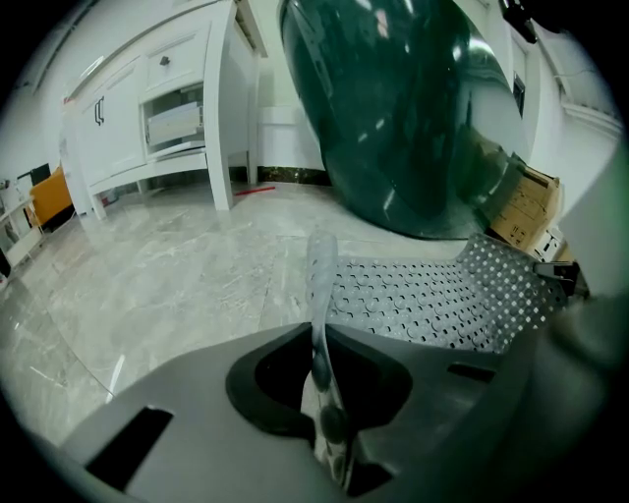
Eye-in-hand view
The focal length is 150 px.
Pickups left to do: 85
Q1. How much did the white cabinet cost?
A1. I can't tell what the white cabinet cost from a photo.

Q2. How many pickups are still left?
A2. 85 pickups

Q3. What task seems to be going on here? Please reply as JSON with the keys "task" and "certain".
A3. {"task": "unclear, but a gripper is positioned low over the floor near a perforated grey mat", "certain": false}

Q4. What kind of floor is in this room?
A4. Shiny grey marble-look tiles

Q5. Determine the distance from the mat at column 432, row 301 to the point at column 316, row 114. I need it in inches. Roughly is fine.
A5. about 21 inches

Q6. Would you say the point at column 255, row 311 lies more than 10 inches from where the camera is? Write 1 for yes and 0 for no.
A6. 0

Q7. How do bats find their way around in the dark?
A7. Many bats use echolocation, making high-pitched calls and listening for the echoes.

